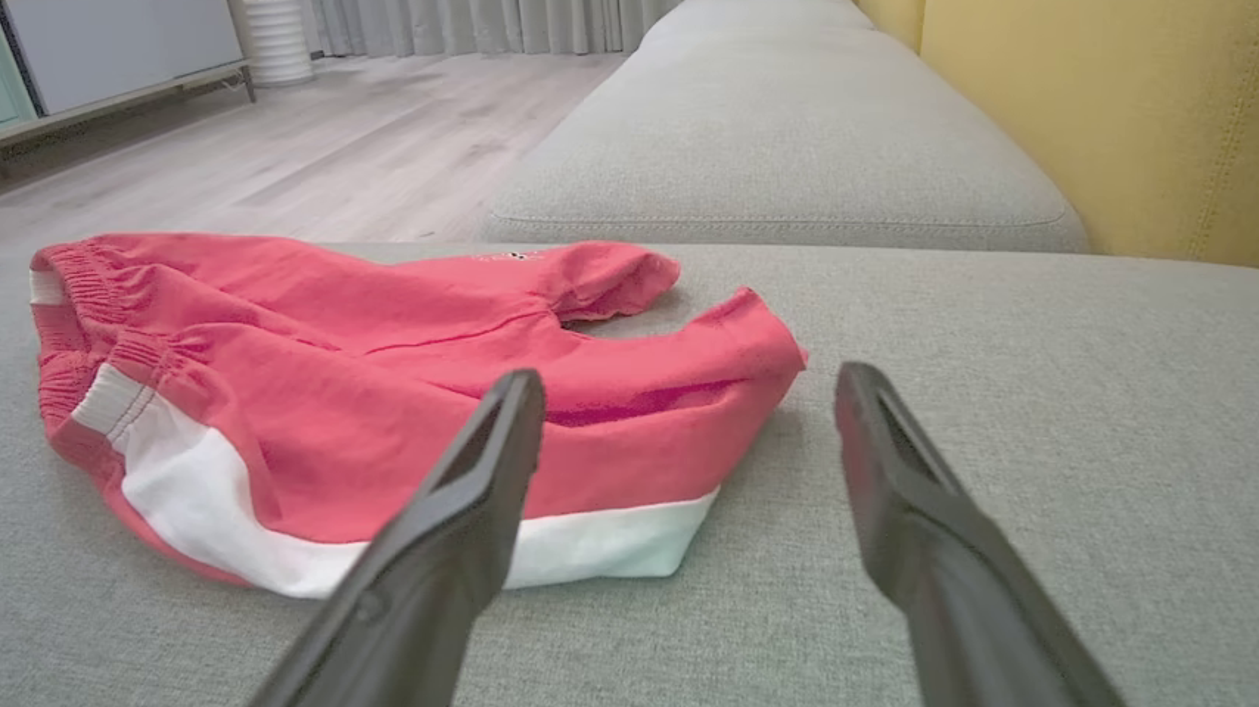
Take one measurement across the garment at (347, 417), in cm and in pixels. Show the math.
True size ≈ 26.0 cm
Endpoints: (43, 411), (759, 426)
Size in pixels = √((759 - 43)² + (426 - 411)²) = 716 px
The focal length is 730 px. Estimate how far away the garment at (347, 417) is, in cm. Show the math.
Distance from the camera = focal length × true size / size in pixels = 730 × 26.0 / 716 = 26.5 cm
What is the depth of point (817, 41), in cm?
125.4
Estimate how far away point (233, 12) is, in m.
2.713
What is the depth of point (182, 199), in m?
1.818
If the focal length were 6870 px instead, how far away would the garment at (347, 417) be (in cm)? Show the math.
Distance from the camera = focal length × true size / size in pixels = 6870 × 26.0 / 716 = 249.5 cm
